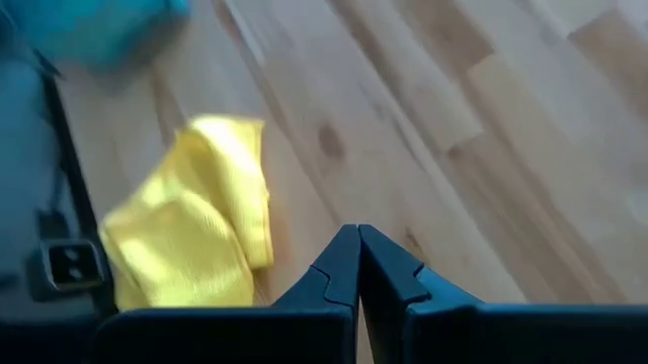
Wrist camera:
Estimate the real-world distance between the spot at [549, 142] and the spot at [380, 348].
approx. 9.0 inches
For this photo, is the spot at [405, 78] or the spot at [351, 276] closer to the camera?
the spot at [351, 276]
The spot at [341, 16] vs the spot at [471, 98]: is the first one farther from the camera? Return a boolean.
true
